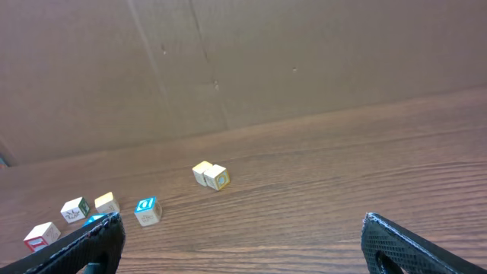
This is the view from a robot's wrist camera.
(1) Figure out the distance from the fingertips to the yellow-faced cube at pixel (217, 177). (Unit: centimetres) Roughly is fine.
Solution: Around 32cm.
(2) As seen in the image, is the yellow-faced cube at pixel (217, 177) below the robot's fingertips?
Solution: No.
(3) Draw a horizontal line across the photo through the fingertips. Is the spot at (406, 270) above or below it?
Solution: Below.
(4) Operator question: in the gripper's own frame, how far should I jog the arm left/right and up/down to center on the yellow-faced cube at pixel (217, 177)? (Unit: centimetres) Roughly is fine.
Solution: Left 4cm / down 16cm.
